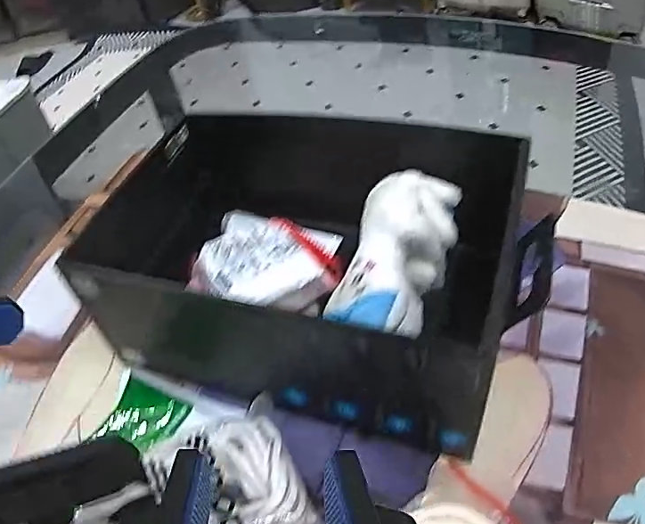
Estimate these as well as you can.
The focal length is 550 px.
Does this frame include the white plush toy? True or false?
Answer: true
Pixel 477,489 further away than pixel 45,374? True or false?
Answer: false
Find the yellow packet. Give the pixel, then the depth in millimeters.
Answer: I can't answer that: there isn't a yellow packet in the photo.
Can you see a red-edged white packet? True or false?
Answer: true
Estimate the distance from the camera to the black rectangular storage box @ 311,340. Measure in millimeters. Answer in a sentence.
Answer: The black rectangular storage box @ 311,340 has a depth from the camera of 174 millimeters.
